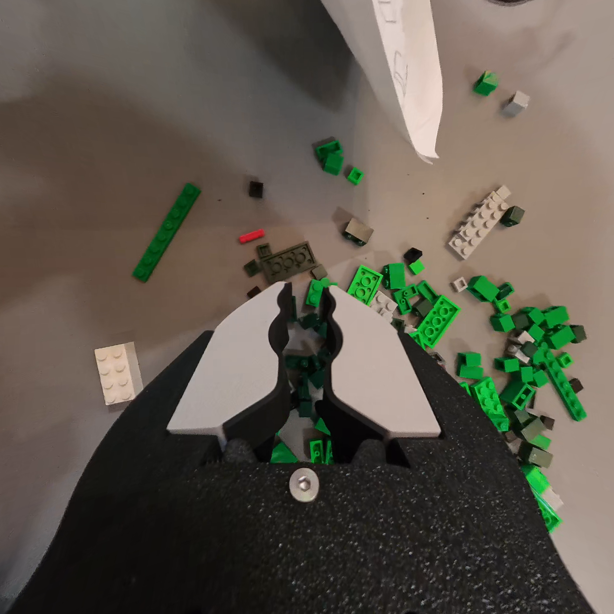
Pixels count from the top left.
Which lies at the greater depth: pixel <413, 438> or pixel <69, 154>?

Pixel <69, 154> is the more distant one.

the depth at pixel <559, 612>?

About 1.5in from the camera.

Let me check the distance from pixel <559, 612> to pixel <468, 224>.

Just about 6.9in.

If I'm looking through this camera, how far away is pixel <468, 224>?

Depth: 6.6in.

